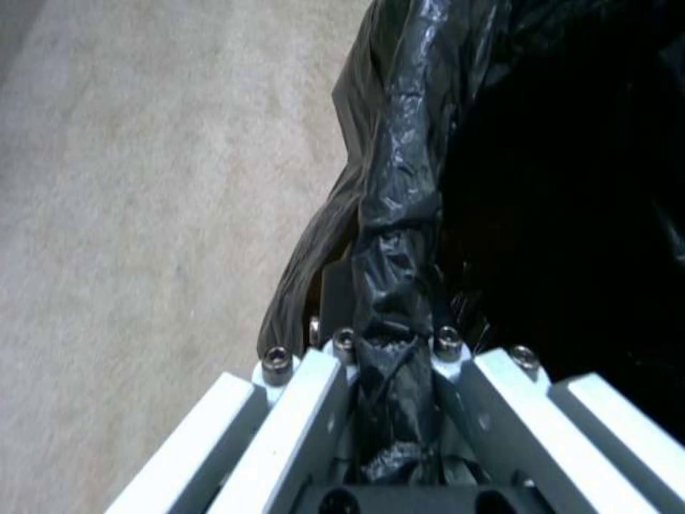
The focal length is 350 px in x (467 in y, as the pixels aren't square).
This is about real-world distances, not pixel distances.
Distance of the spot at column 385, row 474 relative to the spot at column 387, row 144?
6.8 centimetres
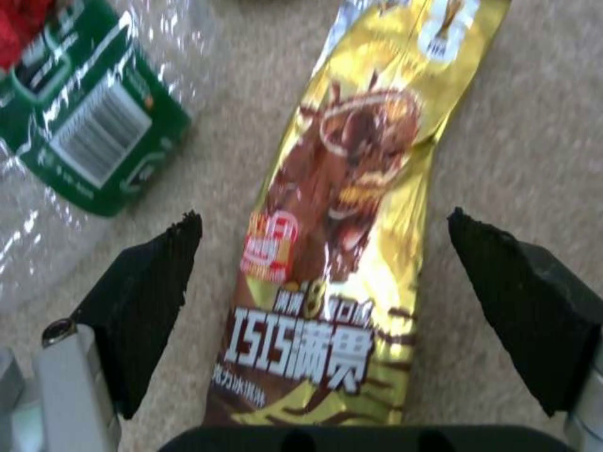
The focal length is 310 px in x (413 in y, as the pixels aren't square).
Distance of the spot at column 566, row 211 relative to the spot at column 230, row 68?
16.9 centimetres
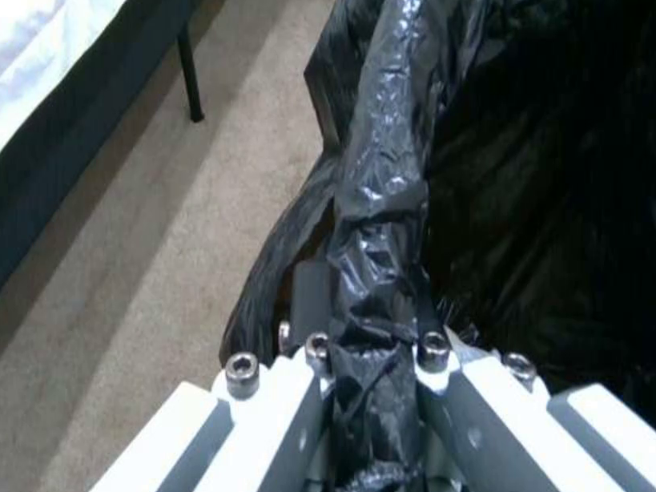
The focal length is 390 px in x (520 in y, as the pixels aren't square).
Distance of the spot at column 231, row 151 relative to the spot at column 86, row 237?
29.6 centimetres
